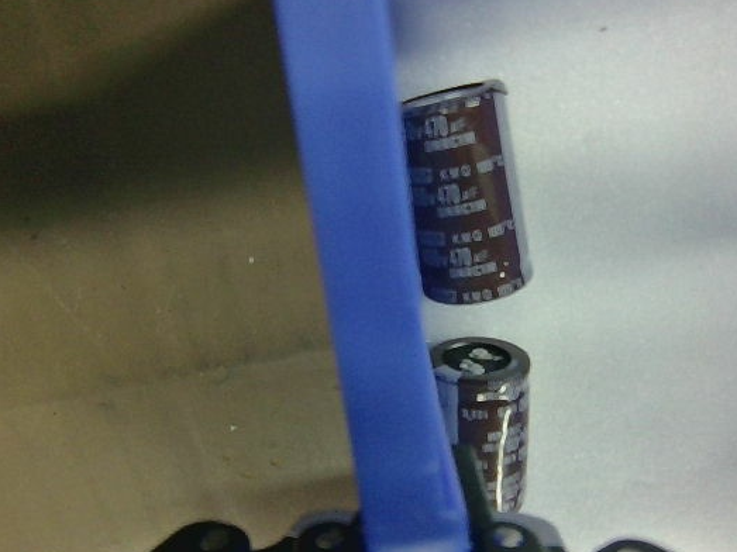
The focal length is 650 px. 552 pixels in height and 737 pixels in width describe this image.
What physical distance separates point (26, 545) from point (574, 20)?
0.983ft

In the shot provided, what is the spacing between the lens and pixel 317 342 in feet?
0.83

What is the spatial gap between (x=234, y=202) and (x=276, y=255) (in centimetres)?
2.5

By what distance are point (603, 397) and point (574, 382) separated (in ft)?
0.05

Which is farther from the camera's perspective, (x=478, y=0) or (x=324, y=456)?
(x=324, y=456)

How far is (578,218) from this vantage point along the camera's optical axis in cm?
24.1

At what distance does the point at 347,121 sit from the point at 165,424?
20.3 cm

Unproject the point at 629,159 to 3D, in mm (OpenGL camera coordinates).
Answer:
(93, 42, -234)

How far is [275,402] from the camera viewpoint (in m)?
0.26

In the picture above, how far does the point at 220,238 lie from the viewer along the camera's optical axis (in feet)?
0.77

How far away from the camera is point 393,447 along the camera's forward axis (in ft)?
0.35

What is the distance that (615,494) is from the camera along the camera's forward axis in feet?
0.95

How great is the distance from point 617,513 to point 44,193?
0.892 feet

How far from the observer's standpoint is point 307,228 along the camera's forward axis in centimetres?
23.7

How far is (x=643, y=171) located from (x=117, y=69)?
7.26 inches

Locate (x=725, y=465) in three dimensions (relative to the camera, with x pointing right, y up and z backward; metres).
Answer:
(0.158, -0.084, -0.290)

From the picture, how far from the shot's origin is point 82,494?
270mm

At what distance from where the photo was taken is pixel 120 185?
22.5 cm

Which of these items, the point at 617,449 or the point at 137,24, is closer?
the point at 137,24

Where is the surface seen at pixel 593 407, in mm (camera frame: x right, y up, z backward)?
(94, -55, -272)
